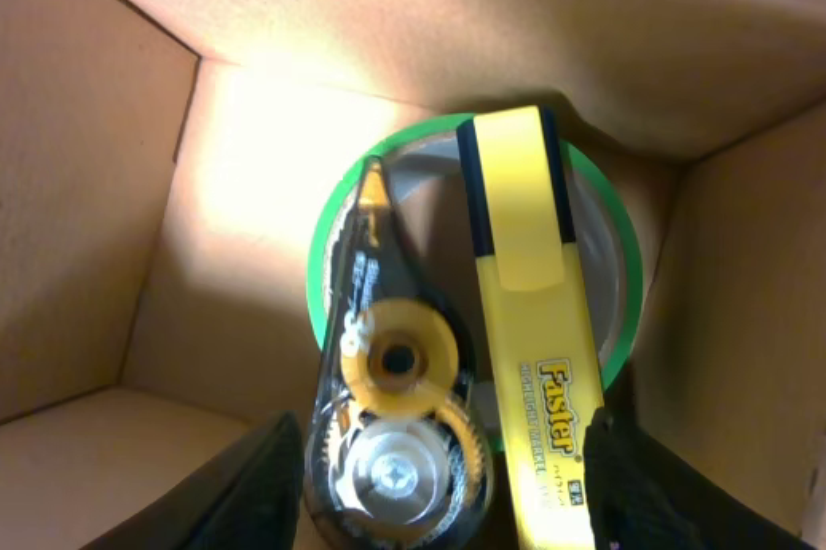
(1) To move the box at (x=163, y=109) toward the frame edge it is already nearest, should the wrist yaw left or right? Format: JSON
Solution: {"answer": "right"}
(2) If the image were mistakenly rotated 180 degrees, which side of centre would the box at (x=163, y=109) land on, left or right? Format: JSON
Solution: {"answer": "right"}
